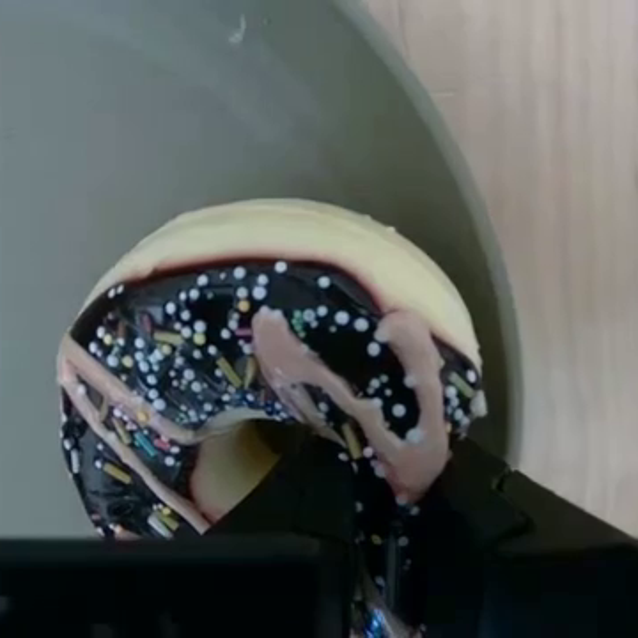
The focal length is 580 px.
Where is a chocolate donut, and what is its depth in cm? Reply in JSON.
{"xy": [275, 312], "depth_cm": 7.7}
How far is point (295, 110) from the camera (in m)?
0.104
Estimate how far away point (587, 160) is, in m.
0.105
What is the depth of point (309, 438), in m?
0.085
